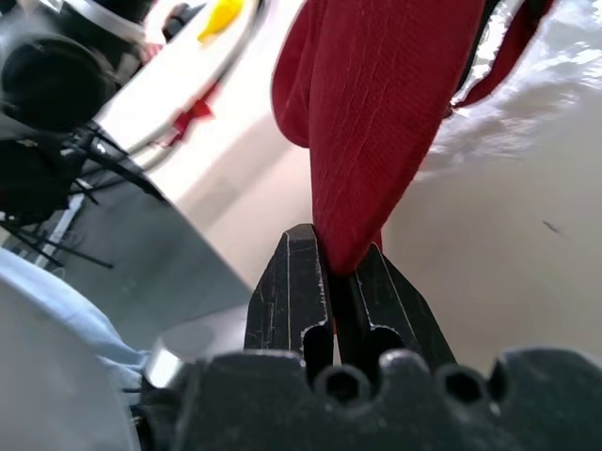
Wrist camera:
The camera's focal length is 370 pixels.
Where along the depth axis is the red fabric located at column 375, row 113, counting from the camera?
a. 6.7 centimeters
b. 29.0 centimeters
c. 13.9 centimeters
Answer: a. 6.7 centimeters
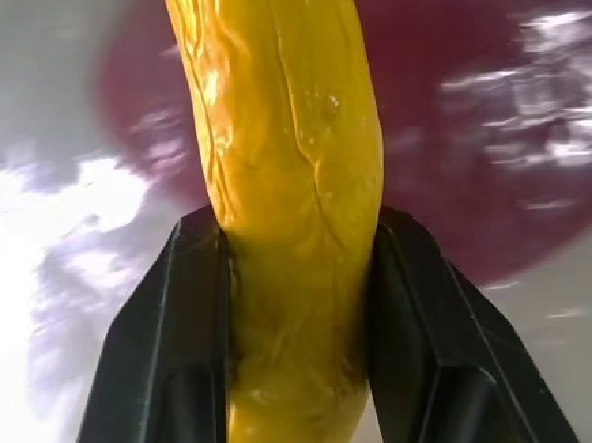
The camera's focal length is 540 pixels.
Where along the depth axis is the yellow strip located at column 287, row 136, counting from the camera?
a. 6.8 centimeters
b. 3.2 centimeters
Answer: a. 6.8 centimeters
